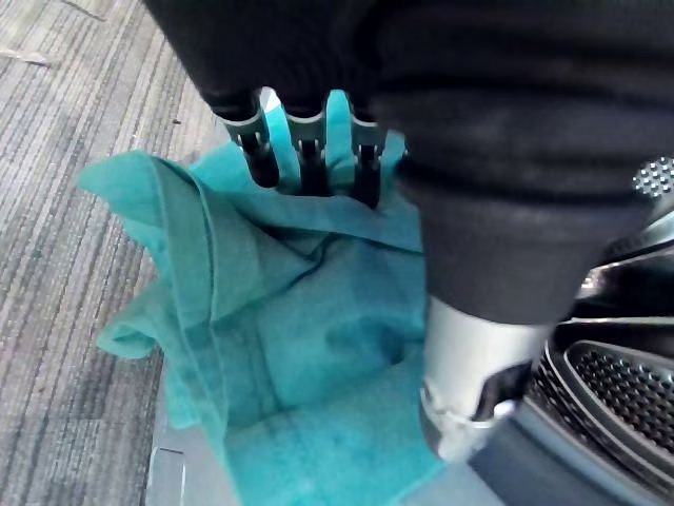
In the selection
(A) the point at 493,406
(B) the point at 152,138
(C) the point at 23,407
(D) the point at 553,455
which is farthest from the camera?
(B) the point at 152,138

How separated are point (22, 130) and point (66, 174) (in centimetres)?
5.3

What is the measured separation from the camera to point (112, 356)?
0.888 feet

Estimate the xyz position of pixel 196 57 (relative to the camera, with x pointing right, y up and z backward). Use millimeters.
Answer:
(-34, 47, -73)

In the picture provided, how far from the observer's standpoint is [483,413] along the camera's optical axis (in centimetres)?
6.9

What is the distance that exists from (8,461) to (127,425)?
0.237 feet

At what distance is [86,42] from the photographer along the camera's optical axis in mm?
355

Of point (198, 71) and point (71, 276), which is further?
point (71, 276)

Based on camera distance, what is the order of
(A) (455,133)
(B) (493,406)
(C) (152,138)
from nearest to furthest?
(A) (455,133) < (B) (493,406) < (C) (152,138)

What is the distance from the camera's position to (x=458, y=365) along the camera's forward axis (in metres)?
0.065

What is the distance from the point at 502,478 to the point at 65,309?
32.8 centimetres

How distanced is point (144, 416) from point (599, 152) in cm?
33.7

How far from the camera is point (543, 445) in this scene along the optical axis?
0.126 metres

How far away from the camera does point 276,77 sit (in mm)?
69

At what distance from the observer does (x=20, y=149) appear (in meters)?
0.284

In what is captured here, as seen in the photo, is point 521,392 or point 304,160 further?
point 304,160

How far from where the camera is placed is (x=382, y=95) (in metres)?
0.054

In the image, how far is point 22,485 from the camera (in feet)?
0.696

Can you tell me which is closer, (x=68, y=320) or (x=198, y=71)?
(x=198, y=71)

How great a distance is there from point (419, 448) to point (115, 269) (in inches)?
12.15

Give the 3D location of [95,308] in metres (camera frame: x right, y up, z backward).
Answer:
(-0.216, -0.040, -0.276)

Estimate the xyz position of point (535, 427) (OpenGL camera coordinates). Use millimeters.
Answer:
(76, -66, -128)
